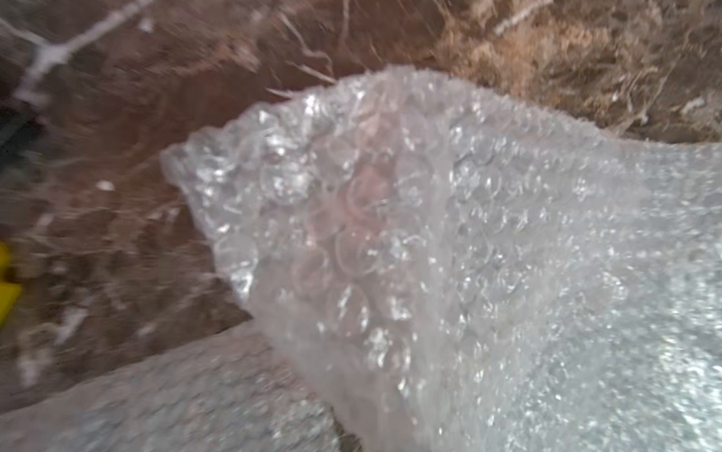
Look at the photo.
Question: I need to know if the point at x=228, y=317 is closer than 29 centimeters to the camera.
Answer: yes

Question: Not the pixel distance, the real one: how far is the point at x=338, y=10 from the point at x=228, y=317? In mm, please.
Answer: 185 millimeters

